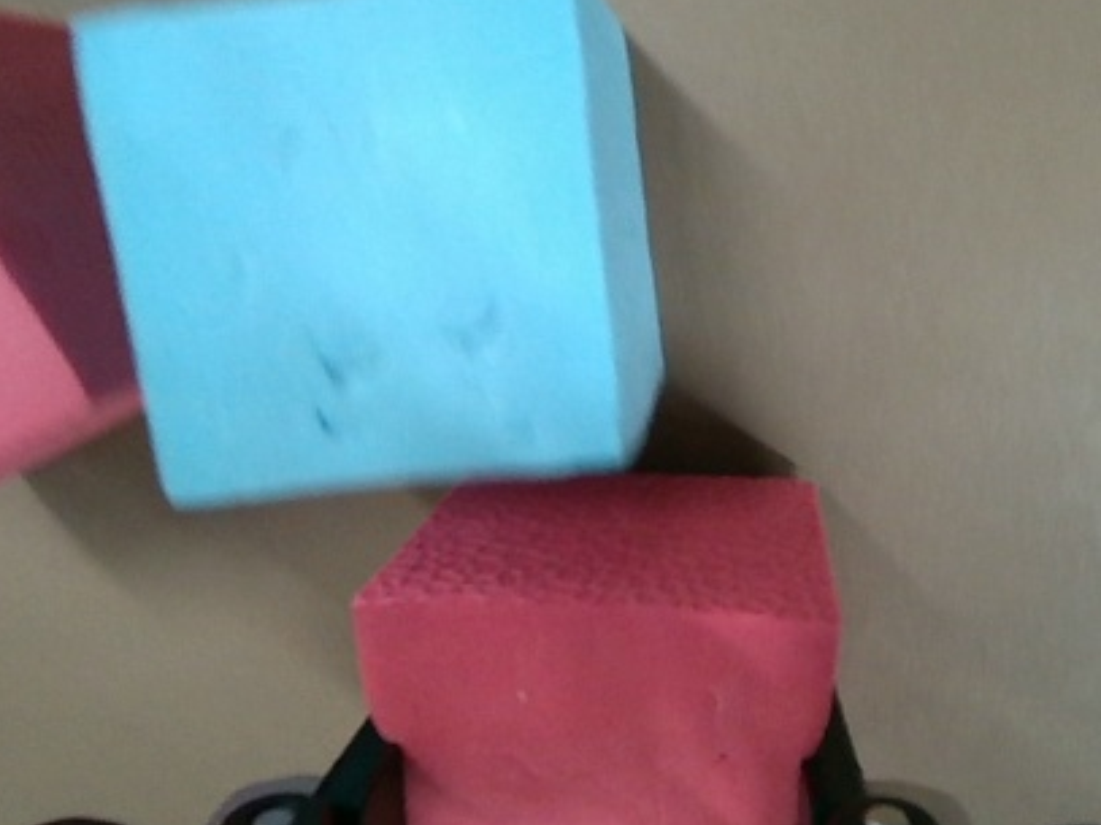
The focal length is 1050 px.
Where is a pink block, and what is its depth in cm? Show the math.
Position in the image: (599, 655)
Edges: (396, 741), (818, 741)
Size in the image = 818 - 396 = 422 px
Physical size ~ 5.3 cm
Depth = focal length * physical size / size in the image = 1050 * 5.3 / 422 = 13.2 cm
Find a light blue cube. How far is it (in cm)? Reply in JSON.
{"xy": [371, 179], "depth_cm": 12.4}
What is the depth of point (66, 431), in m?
0.14
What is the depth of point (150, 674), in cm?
20.2
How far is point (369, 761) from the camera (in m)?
0.13
